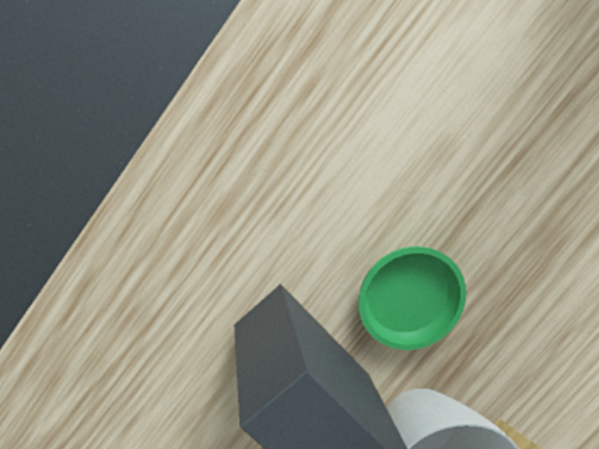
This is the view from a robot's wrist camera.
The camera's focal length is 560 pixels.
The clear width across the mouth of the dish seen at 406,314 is 67 mm.
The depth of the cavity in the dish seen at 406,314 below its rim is 10 mm.
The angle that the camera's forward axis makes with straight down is 16°.
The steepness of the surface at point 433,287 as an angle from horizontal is 0°.
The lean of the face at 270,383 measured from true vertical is 0°.
